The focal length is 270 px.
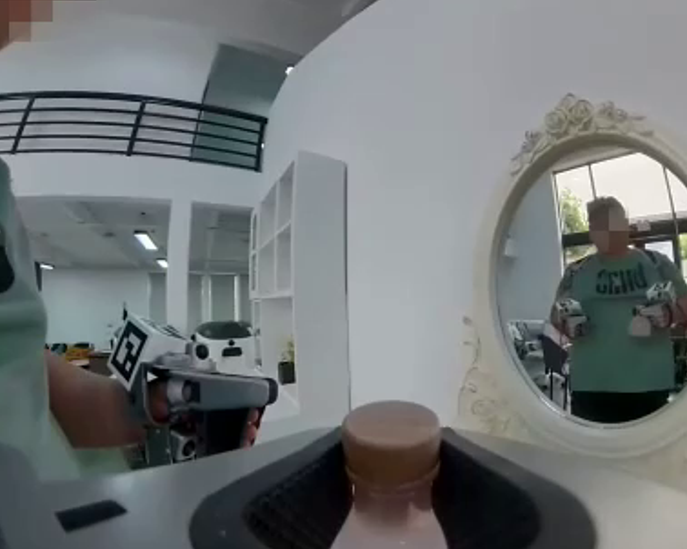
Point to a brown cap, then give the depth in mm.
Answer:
(393, 446), 80 mm

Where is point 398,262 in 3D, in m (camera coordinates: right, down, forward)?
(0.193, -0.043, 0.951)

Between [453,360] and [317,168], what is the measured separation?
1059 millimetres

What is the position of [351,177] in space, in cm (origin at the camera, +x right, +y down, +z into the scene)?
(3.2, -47.2, 131.2)

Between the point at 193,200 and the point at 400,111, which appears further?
the point at 193,200

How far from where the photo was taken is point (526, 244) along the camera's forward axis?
545mm

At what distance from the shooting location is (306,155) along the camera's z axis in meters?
1.285

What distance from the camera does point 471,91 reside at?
0.661 meters

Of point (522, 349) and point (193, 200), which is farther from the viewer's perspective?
point (193, 200)

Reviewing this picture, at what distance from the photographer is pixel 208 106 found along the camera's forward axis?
359.4 cm

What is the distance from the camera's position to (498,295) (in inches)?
23.26

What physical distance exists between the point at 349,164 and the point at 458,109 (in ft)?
2.297

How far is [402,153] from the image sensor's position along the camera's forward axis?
3.138 feet

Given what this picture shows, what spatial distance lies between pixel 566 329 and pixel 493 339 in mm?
165

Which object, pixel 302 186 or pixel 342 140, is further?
pixel 342 140

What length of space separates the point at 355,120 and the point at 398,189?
2.014 ft

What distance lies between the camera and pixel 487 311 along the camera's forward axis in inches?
22.83

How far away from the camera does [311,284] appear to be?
1.212 meters
